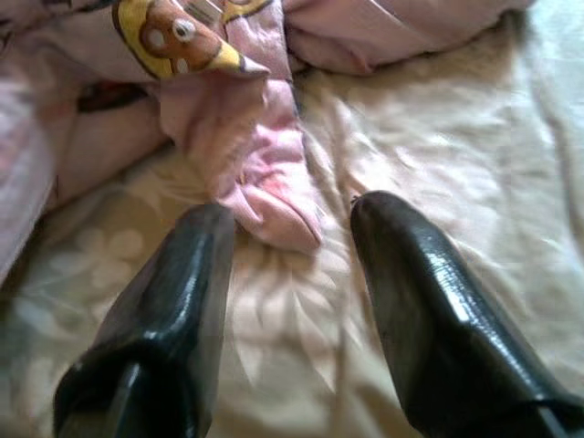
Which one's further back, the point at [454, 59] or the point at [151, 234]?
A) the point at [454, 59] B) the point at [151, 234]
A) the point at [454, 59]
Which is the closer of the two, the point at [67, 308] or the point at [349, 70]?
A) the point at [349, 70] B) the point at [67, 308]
B) the point at [67, 308]
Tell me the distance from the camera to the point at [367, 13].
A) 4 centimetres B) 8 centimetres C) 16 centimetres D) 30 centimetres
D) 30 centimetres
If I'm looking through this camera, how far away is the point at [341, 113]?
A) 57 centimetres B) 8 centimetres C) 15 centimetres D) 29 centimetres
D) 29 centimetres
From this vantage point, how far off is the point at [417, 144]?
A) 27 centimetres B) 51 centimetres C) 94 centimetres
A) 27 centimetres
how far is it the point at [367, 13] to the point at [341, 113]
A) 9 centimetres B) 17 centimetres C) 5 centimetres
A) 9 centimetres
